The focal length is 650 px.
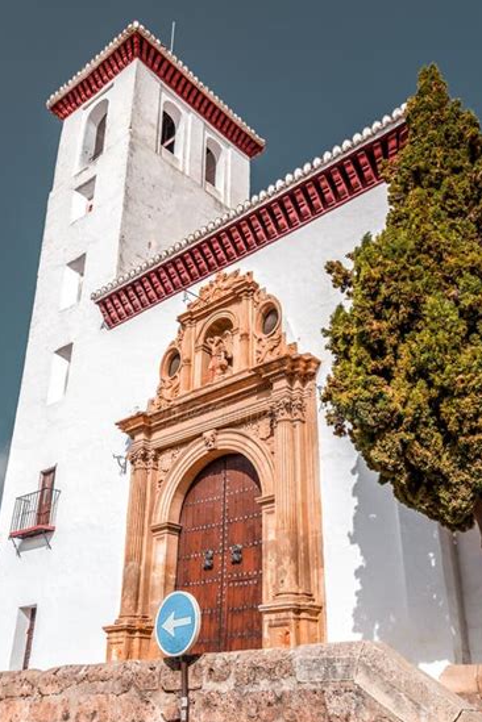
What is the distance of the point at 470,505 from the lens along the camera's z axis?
496cm

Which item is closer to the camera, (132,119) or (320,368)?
(320,368)

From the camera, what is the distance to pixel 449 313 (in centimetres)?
525

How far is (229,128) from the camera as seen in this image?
1724 cm

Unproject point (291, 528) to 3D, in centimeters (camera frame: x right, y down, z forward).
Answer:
(56, 186, 705)

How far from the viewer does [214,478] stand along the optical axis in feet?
28.8

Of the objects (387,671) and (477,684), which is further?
(477,684)

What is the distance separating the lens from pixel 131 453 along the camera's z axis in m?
9.55

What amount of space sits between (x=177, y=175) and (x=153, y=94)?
2137 millimetres

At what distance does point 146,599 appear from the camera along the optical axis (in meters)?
8.34

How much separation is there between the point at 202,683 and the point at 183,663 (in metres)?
0.15

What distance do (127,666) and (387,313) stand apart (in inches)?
137

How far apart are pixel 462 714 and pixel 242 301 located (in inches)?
280

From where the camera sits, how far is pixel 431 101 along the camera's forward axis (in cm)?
641

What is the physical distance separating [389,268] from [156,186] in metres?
9.18

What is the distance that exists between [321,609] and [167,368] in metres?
4.62

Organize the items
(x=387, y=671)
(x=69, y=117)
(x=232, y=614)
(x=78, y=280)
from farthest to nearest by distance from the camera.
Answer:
(x=69, y=117) > (x=78, y=280) > (x=232, y=614) > (x=387, y=671)

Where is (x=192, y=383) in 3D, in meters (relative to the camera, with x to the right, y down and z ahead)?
(-0.69, 0.33, 9.36)

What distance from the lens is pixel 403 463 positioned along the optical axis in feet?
17.1

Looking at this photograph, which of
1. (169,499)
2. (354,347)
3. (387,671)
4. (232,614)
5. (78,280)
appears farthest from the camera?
(78,280)

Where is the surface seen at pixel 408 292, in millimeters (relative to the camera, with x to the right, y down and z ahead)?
(1437, -583, 5519)

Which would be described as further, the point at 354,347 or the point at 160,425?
the point at 160,425

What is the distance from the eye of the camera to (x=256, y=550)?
25.0 ft
